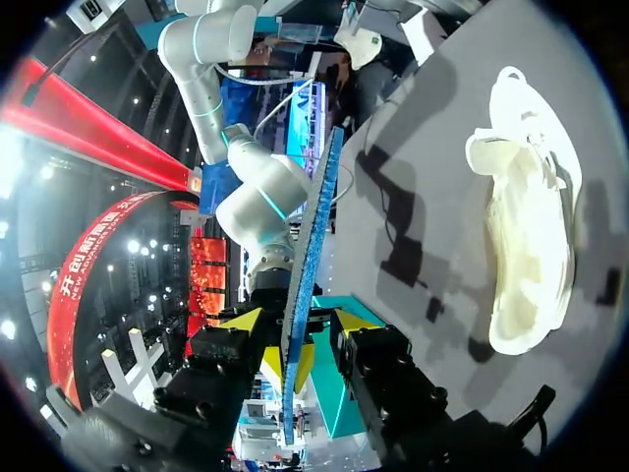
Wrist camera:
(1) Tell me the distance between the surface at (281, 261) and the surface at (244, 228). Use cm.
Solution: 9
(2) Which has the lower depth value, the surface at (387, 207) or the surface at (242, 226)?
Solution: surface at (242, 226)
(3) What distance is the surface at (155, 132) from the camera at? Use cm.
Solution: 400
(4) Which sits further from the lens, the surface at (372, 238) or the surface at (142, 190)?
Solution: surface at (142, 190)
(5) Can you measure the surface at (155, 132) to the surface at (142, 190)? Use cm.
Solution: 163
